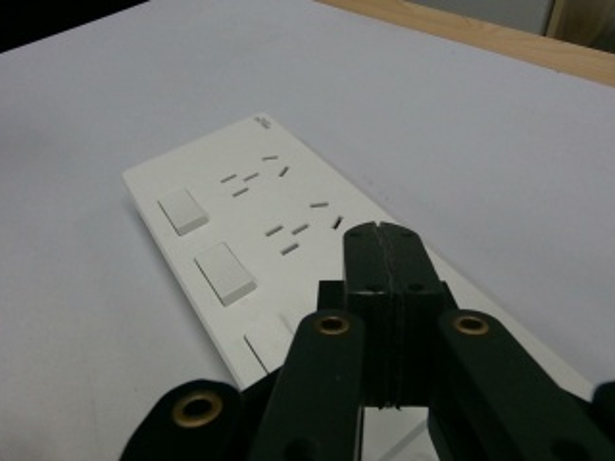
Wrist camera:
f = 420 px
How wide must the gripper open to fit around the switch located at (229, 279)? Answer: 1.3 cm.
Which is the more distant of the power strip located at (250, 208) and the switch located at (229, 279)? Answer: The power strip.
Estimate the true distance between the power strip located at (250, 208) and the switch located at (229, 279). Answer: 3.9 cm.
